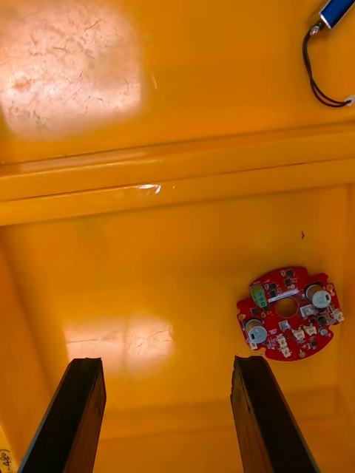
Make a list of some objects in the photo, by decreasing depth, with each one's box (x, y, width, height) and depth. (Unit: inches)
- red circuit board: [237, 267, 107, 94], 10.7 in
- yellow plastic bin: [0, 0, 355, 473], 6.7 in

